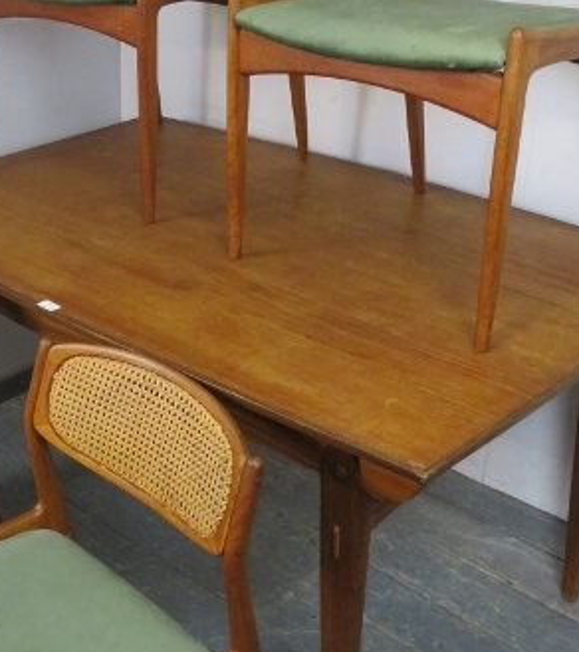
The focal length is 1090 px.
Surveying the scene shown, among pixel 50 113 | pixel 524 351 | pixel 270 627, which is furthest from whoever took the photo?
pixel 50 113

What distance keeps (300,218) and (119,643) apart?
89cm

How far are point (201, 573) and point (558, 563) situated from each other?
653 mm

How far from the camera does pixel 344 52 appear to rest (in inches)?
58.3

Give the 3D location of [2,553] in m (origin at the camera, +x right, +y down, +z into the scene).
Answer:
(-0.37, 0.29, 1.36)

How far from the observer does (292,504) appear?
2.16 meters

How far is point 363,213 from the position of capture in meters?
1.93

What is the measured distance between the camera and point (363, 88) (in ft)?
6.86

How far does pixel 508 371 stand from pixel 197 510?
45 centimetres

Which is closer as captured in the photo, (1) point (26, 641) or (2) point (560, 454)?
(1) point (26, 641)

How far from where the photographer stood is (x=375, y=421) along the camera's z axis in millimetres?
1299

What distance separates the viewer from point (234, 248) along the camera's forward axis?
1736mm

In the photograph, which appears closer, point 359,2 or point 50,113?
point 359,2

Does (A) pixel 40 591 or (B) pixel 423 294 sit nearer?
(A) pixel 40 591

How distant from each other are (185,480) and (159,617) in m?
0.19

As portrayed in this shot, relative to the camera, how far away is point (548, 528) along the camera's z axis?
208cm

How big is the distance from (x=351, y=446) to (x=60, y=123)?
55.6 inches

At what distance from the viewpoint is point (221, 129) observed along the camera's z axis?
2.38 metres

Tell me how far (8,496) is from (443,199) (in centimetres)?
101

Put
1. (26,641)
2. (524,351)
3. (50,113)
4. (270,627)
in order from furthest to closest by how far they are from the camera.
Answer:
1. (50,113)
2. (270,627)
3. (524,351)
4. (26,641)

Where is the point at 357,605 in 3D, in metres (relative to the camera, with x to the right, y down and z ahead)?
(0.09, 0.35, 1.35)

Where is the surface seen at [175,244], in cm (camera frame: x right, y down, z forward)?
(-19, -13, 181)

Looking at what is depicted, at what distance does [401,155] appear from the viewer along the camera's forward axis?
2102 millimetres
